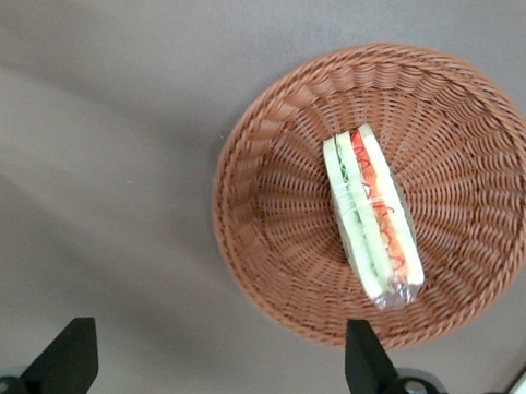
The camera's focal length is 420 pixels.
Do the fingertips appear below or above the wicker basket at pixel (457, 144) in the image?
Below
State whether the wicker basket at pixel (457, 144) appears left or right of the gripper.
Right
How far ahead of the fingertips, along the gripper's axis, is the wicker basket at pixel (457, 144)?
10 in
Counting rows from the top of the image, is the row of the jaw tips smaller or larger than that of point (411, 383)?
Smaller
